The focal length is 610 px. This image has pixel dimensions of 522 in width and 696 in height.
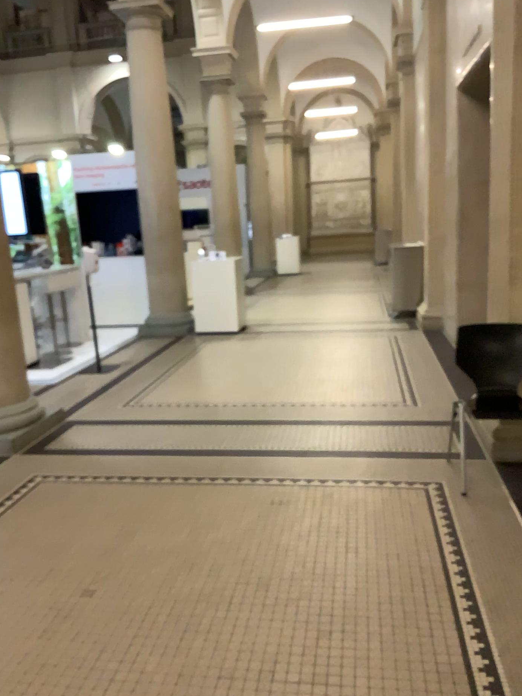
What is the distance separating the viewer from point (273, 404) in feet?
15.8

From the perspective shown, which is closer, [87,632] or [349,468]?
[87,632]

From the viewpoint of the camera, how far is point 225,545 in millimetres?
2829

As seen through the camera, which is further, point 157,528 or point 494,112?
point 494,112

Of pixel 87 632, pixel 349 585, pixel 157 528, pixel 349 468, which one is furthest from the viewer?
pixel 349 468

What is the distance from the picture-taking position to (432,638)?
7.05 ft

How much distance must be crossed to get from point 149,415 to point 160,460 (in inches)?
35.3

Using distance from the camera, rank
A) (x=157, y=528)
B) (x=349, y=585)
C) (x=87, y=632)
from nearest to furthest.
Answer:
(x=87, y=632), (x=349, y=585), (x=157, y=528)

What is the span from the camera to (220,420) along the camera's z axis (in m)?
4.57

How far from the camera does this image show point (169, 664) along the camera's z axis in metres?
2.09

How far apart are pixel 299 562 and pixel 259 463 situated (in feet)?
3.72

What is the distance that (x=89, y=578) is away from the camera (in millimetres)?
2607

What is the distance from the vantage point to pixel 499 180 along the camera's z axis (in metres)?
3.73

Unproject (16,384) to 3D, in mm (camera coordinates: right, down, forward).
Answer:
(-1798, 266, 4487)

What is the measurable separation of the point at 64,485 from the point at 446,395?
2931 millimetres

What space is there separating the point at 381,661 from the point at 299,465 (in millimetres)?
1666

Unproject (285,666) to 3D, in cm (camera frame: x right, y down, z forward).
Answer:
(8, 107, 206)

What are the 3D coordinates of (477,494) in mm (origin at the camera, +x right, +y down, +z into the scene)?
(1125, 761, 3182)

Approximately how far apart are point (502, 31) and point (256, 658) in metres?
3.42

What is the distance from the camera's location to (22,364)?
15.7 feet

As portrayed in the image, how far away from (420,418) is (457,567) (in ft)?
6.21

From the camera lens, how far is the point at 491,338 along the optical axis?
347 cm
